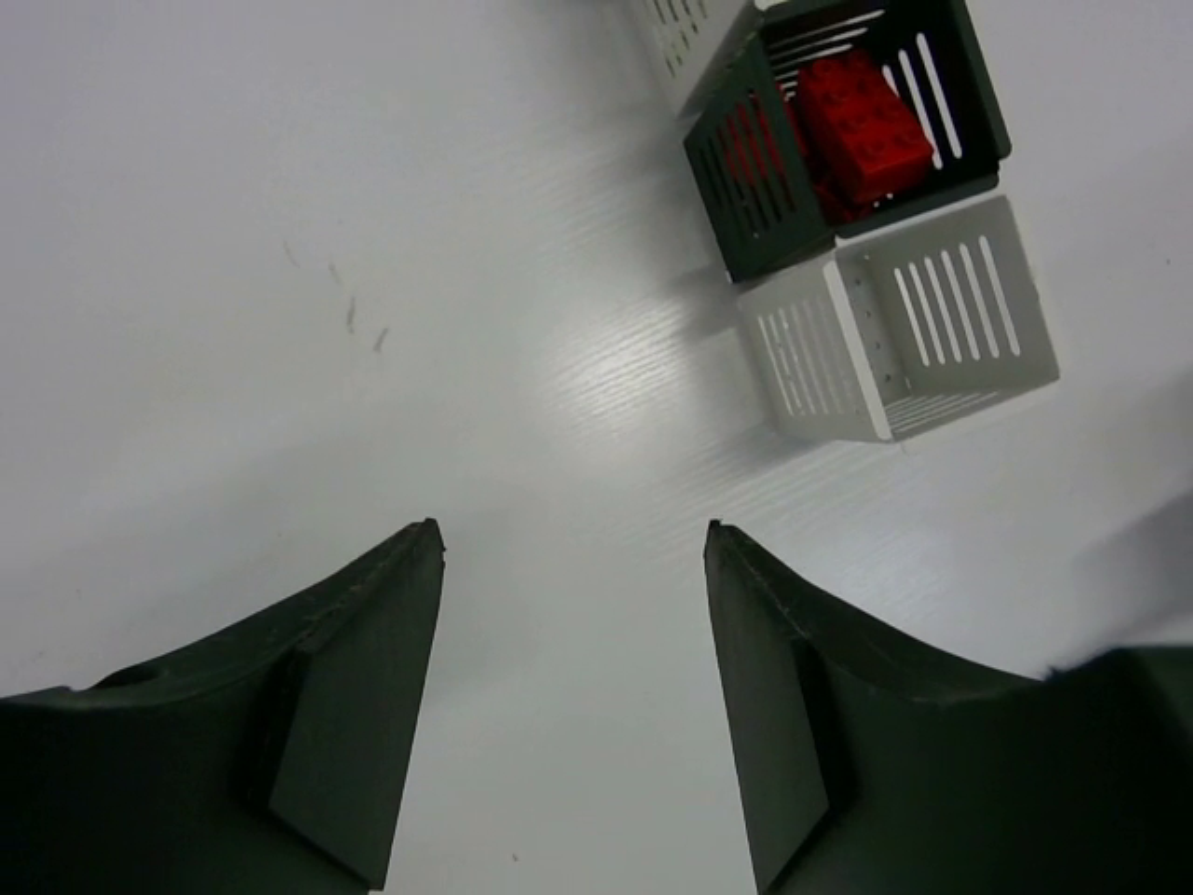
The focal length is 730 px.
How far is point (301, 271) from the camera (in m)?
0.34
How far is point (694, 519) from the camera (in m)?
0.37
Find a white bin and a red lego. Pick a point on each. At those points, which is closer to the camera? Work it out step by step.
White bin: pixel (884, 340), depth ~ 37.6 cm
Red lego: pixel (867, 135), depth ~ 29.6 cm
Comparison: 29.6 < 37.6
Closer: red lego
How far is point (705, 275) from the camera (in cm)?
36.3
